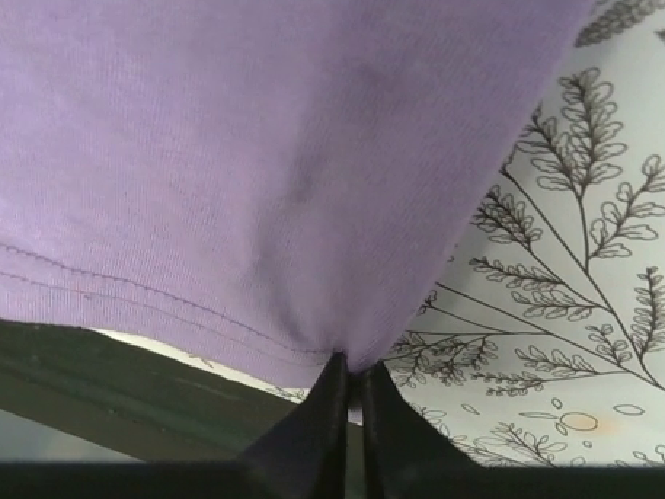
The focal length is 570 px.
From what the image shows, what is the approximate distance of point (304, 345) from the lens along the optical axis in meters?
0.140

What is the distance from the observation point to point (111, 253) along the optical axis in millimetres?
137

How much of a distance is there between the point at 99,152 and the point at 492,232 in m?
0.078

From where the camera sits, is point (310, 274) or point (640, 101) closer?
point (640, 101)

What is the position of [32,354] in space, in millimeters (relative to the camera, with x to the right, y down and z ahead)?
(-114, 40, 220)

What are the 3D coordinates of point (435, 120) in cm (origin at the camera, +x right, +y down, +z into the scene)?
(1.6, -1.9, 8.7)

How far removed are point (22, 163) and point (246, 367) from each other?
0.072 m

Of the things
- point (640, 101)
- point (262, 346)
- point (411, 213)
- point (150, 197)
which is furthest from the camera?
point (262, 346)

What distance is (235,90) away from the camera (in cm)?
9.6

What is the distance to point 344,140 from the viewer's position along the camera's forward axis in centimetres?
9.6

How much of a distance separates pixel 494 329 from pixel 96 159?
0.296 feet

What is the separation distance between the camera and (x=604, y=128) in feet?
0.271

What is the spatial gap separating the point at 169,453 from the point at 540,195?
0.726ft

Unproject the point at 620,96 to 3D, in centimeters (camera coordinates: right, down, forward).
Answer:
(4.0, -2.1, 7.9)

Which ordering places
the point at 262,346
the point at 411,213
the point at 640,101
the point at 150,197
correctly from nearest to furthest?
the point at 640,101, the point at 411,213, the point at 150,197, the point at 262,346

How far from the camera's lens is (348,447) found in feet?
0.291

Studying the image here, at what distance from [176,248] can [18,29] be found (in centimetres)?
5.0

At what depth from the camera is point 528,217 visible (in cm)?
9.9

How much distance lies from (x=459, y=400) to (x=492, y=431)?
0.054ft

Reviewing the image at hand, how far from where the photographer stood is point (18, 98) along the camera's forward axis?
4.39 inches

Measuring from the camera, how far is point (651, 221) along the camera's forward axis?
9.1cm

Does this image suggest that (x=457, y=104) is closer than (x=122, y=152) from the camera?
Yes
